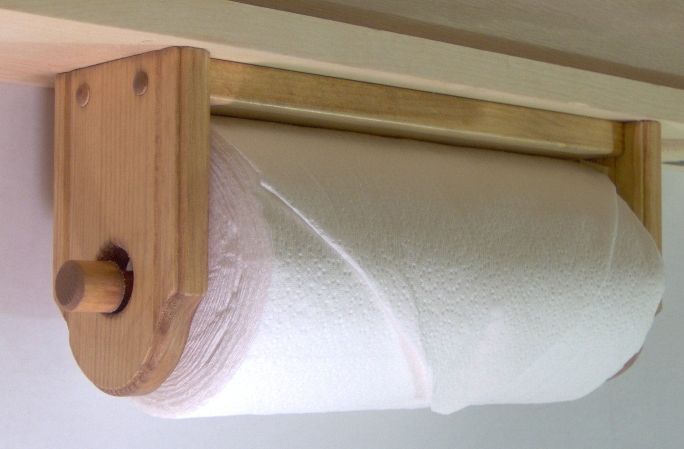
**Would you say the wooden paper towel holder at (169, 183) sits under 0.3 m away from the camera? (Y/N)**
N

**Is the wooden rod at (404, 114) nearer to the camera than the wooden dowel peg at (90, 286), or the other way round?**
I'd say the wooden dowel peg.

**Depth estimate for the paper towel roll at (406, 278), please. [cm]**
Close to 60.7 cm.

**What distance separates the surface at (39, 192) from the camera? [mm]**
It's roughly 663 mm from the lens.

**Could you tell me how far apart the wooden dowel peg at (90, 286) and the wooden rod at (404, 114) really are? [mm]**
Approximately 200 mm.

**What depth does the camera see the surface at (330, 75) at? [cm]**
Looks like 62.7 cm.

